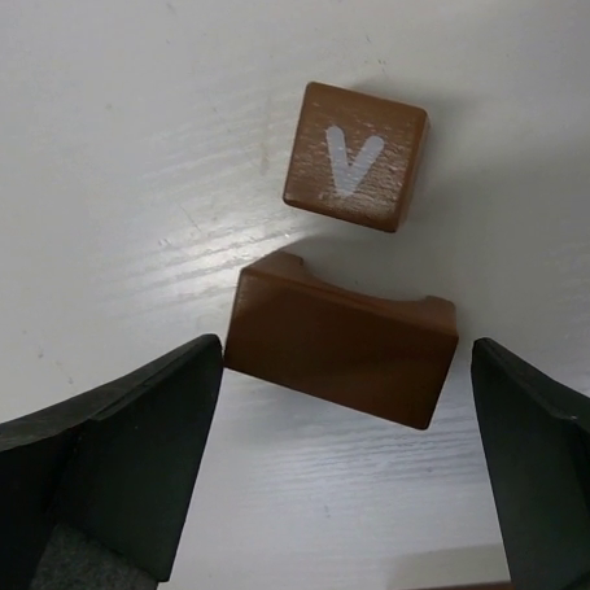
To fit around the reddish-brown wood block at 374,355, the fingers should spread 3.0 cm.
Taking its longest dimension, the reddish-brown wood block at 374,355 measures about 5.7 cm.
